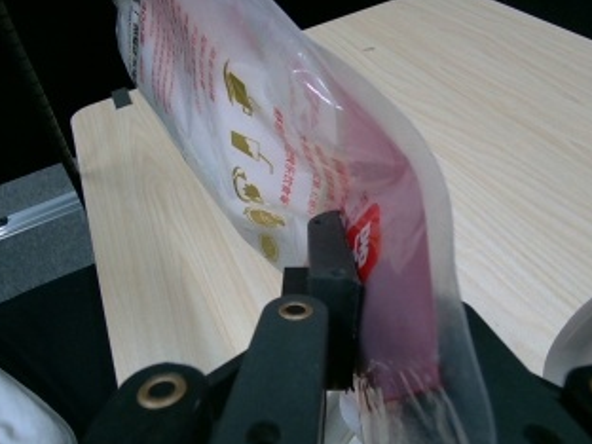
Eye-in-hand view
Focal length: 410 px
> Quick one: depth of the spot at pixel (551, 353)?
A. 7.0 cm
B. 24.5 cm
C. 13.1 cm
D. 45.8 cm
C.
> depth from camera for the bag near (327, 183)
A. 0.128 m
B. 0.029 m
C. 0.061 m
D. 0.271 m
A.
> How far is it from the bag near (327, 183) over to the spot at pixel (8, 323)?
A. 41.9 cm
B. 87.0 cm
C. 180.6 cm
A.
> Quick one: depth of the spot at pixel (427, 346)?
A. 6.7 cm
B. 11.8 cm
A.
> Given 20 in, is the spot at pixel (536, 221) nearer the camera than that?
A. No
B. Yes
B.
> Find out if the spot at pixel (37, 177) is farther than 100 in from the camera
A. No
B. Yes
A.
